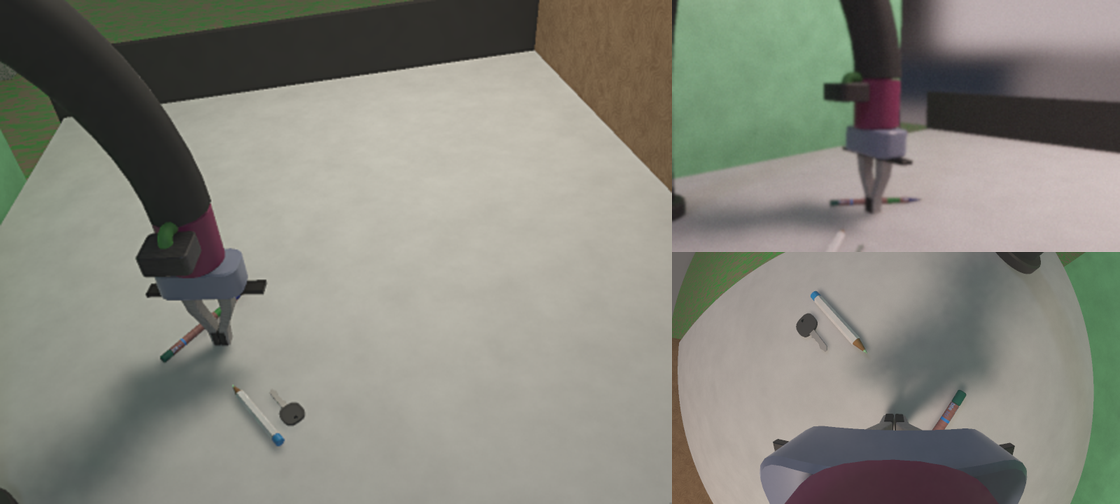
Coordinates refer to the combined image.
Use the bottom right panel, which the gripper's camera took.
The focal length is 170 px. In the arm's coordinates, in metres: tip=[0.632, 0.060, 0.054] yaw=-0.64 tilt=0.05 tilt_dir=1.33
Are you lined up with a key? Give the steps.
Key: pixel (810, 330)
Spot straight below the gripper: (894, 421)
Error right in the image ≈ -0.091 m
Error up in the image ≈ 0.092 m
Image right, in the arm's axes = (cos(yaw), sin(yaw)) = (cos(-0.64), sin(-0.64)) = (0.802, -0.597)
Image up, in the arm's axes = (-sin(yaw), cos(yaw)) = (0.597, 0.802)
Move = error right × image right + error up × image up = -0.091 × (0.802, -0.597) + 0.092 × (0.597, 0.802) = (-0.018, 0.128) m
New position = tip + move = (0.632, 0.060) + (-0.018, 0.128) = (0.614, 0.188) m
Length of the move = √((-0.018)² + 0.128²) = 0.129 m
Lined up (within 0.02 m)? 0.129 ≥ 0.02, so no
